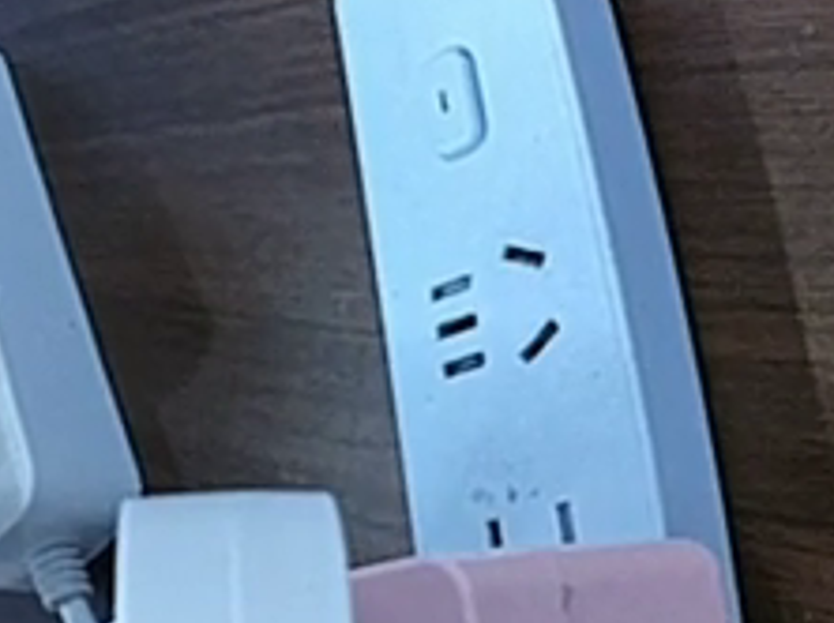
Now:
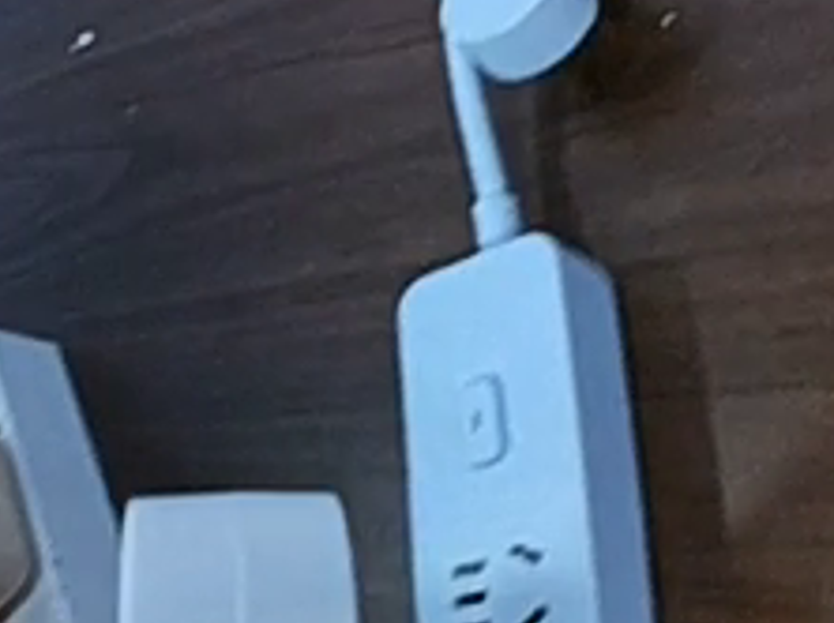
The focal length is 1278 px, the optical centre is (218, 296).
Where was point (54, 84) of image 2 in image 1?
out of view
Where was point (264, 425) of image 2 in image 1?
[245, 125]
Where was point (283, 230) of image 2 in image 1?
out of view
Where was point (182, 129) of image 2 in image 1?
out of view
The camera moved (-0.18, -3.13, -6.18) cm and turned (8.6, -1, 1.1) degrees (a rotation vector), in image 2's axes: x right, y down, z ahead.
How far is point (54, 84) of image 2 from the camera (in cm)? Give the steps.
Match in image 1: out of view, so can't triangulate
Estimated depth ≈ 48.8 cm
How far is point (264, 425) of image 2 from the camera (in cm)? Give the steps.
Match in image 1: (245, 125)
Lens distortion: small
Corrected for the turn = (245, 125) rotated by (-8.6, 1, -1.1) degrees = (266, 317)
Parallax in y = 317 - 425 = -108 px
Pixels from centre = 317 - 296 = 21 px
Depth = (focal length × move down - pixels from centre × move ahead) / parallax = (1278 × (-3.13) - 21 × (-6.18)) / (-108) = (-4000.14 - (-129.78)) / (-108) = -3870.36 / (-108) = 35.8 cm
